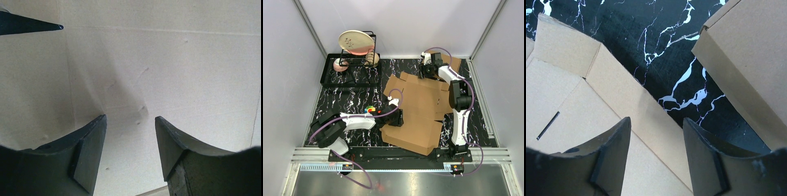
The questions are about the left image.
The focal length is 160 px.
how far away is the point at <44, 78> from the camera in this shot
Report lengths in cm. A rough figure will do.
12 cm
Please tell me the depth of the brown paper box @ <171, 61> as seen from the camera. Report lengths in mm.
163 mm
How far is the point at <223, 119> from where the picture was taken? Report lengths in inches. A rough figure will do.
8 in
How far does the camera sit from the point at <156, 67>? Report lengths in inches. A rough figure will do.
6 in
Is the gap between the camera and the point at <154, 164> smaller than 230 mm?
yep
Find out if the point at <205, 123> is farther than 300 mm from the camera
nope
